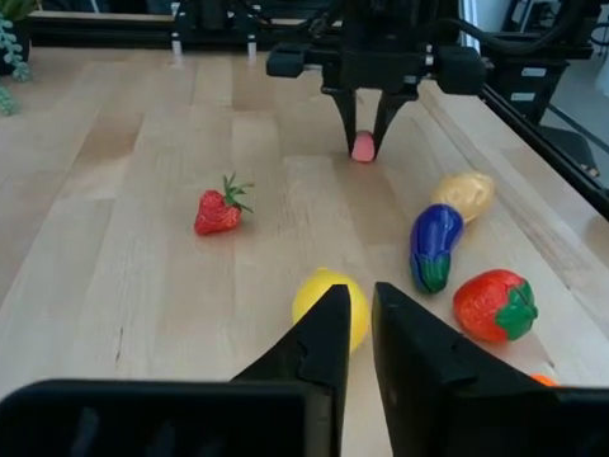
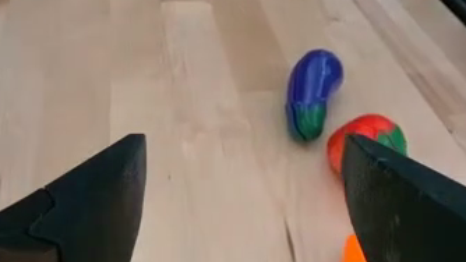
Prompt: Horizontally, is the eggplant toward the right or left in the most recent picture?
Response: right

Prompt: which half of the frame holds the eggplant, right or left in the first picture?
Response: right

